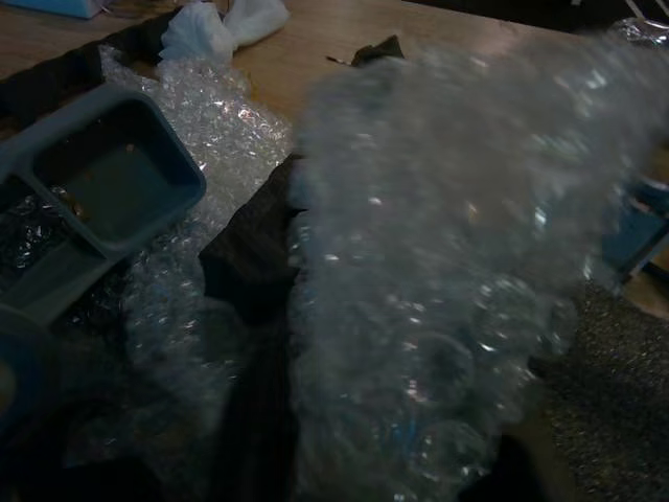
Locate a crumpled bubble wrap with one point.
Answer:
(440, 273)

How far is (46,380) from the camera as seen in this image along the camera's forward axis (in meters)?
0.093

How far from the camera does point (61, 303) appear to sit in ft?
0.340

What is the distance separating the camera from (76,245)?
0.359 feet

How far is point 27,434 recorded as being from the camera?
0.097 m

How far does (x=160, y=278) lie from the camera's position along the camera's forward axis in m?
0.115

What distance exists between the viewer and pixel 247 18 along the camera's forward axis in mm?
334

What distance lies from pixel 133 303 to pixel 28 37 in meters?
0.318

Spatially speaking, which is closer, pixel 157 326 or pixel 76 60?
pixel 157 326

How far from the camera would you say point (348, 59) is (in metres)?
0.348

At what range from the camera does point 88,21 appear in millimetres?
341

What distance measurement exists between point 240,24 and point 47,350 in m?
0.306

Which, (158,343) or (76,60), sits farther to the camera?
(76,60)

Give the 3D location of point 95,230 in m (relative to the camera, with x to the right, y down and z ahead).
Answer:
(-0.063, -0.004, 0.111)

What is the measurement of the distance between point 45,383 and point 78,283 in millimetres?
24

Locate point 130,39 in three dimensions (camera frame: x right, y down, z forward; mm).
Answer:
(-142, -144, 294)
